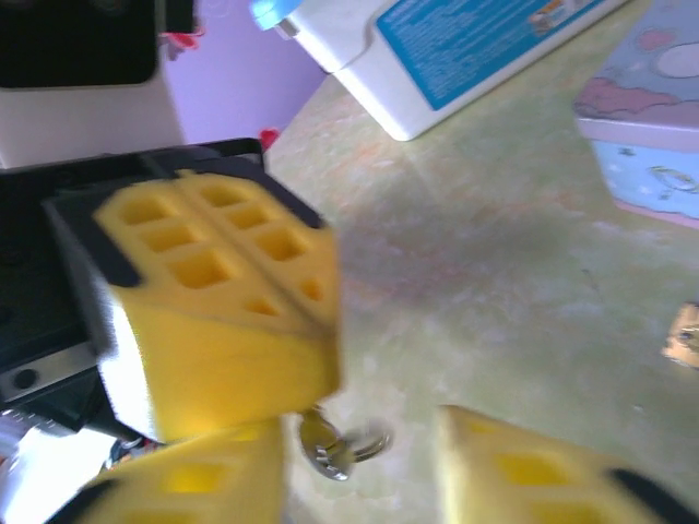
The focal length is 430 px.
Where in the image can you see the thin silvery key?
[328,450]

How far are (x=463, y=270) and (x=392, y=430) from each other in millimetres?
116

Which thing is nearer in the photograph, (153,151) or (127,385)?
(127,385)

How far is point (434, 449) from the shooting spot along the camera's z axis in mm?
236

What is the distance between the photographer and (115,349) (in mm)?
85

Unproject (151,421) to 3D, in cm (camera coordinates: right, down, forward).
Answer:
(-3.8, 3.0, 8.0)

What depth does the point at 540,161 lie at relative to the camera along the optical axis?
0.997 feet

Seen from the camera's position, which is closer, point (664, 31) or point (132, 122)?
point (132, 122)

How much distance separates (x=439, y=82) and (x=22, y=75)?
33.4cm

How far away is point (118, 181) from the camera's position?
4.34 inches

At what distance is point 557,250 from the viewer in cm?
25.6

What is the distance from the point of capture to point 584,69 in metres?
0.326

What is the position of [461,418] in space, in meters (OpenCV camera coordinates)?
(0.023, 0.033, 0.090)

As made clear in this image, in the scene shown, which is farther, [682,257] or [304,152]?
[304,152]

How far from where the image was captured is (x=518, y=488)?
6.9 centimetres

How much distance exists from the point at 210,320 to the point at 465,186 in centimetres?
29.9

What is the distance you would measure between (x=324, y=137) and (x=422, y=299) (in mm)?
332

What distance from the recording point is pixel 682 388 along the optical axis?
0.598 ft
